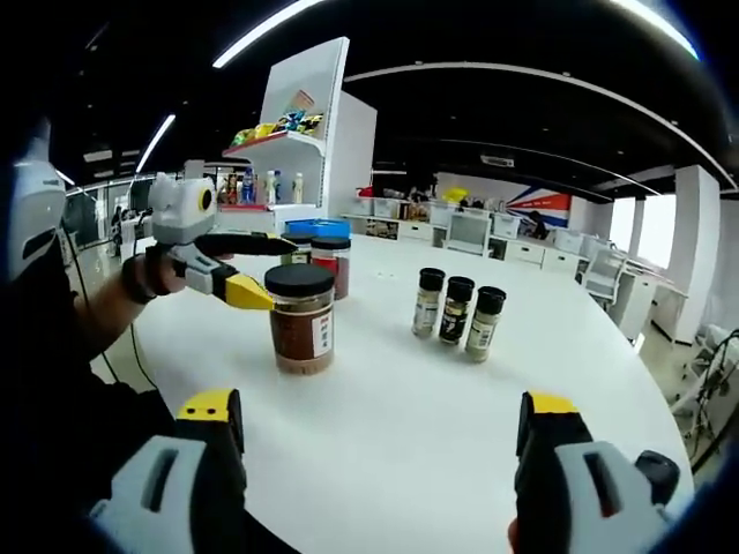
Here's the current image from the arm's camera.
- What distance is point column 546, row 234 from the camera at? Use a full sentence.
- The estimated depth of point column 546, row 234 from the camera is 4458 millimetres.
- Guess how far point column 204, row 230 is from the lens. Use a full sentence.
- Seen from the camera, point column 204, row 230 lies at a depth of 227 millimetres.
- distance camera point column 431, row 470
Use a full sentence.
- Relative to the camera, point column 431, row 470 sits at a depth of 164 millimetres.
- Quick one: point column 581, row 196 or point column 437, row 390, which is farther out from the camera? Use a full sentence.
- Comparing how far point column 437, row 390 and point column 581, row 196 are from the camera, the farther is point column 581, row 196.
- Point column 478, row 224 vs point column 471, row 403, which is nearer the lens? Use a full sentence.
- When point column 478, row 224 and point column 471, row 403 are compared by distance to the camera, the closer is point column 471, row 403.
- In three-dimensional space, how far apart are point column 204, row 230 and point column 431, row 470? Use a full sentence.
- Going straight from point column 204, row 230 to point column 431, row 470 covers 345 millimetres.
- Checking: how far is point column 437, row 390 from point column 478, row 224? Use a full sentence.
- In the real scene, point column 437, row 390 and point column 478, row 224 are separated by 2279 millimetres, point to point.
